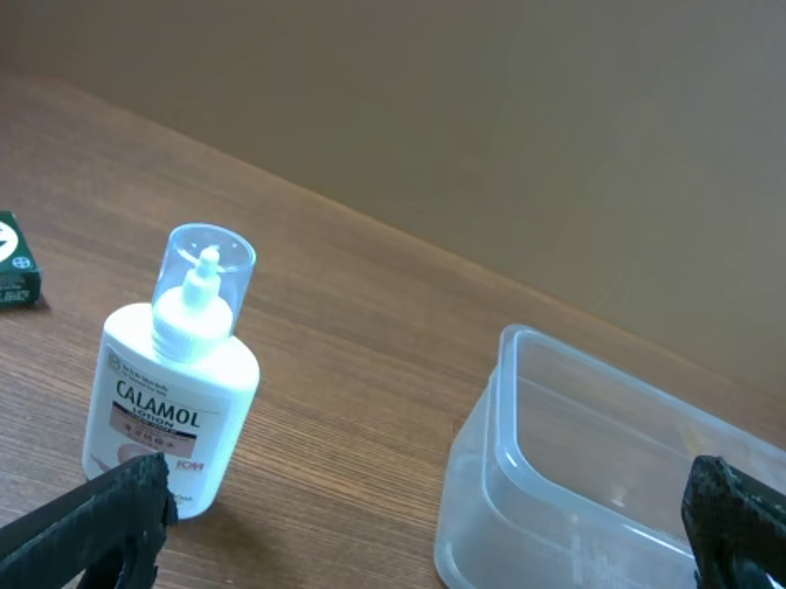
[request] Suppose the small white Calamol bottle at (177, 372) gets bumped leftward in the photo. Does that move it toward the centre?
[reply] no
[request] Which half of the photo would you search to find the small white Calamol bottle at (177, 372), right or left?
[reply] left
